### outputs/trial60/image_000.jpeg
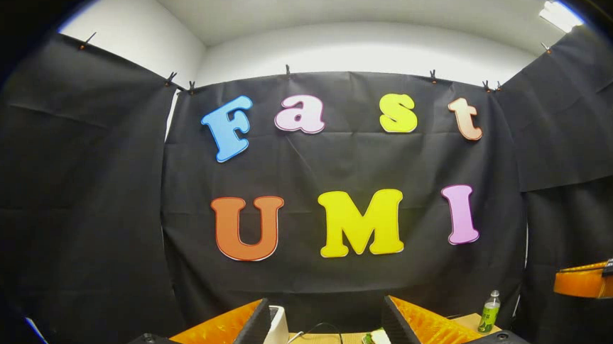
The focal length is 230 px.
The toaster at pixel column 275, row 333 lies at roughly 48 centimetres from the camera.
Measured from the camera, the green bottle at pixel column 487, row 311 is 40 centimetres away.
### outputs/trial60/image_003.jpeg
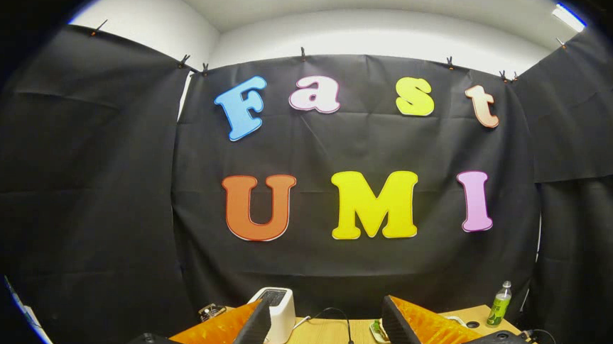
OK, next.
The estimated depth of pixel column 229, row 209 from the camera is 86 centimetres.
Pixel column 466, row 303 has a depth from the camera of 62 centimetres.
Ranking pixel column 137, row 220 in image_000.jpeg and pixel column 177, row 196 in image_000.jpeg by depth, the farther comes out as pixel column 177, row 196 in image_000.jpeg.
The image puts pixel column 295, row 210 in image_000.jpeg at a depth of 85 centimetres.
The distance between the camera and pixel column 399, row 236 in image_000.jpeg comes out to 78 centimetres.
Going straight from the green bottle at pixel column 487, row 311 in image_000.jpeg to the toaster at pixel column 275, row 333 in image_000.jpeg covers 67 centimetres.
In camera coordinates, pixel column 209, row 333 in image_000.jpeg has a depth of 8 centimetres.
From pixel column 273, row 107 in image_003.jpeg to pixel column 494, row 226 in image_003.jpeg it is 110 centimetres.
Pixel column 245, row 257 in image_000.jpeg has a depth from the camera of 80 centimetres.
